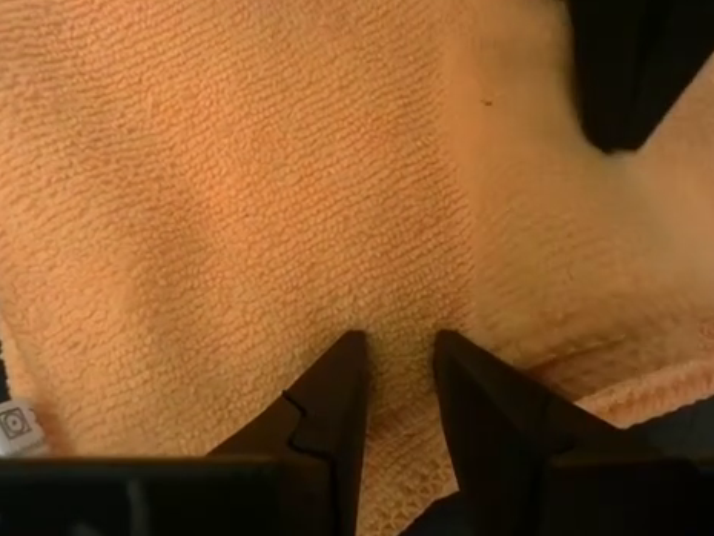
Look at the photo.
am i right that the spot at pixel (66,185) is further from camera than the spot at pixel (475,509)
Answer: yes
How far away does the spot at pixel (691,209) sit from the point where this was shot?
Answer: around 120 mm
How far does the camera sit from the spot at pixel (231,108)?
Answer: around 120 mm
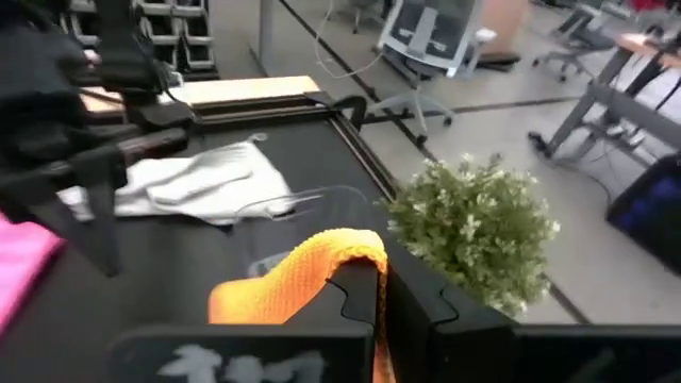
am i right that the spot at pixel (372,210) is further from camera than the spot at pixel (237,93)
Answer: no
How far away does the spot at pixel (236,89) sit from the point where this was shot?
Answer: around 762 mm
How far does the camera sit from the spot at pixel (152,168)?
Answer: around 519 mm
